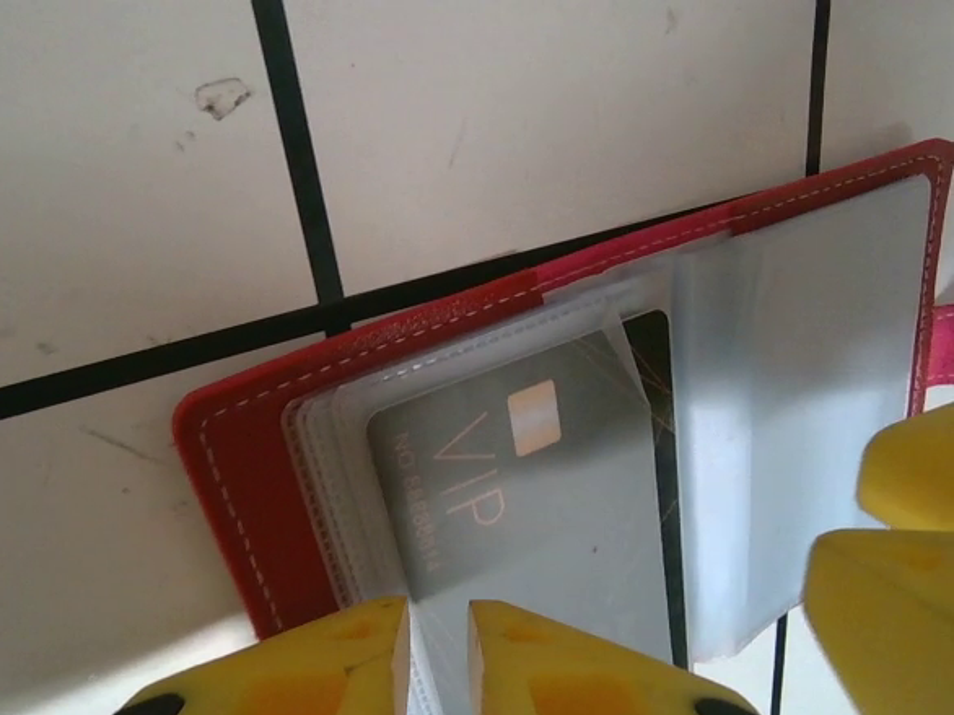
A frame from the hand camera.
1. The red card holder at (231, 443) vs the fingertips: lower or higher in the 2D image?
higher
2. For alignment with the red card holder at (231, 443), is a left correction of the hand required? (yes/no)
yes
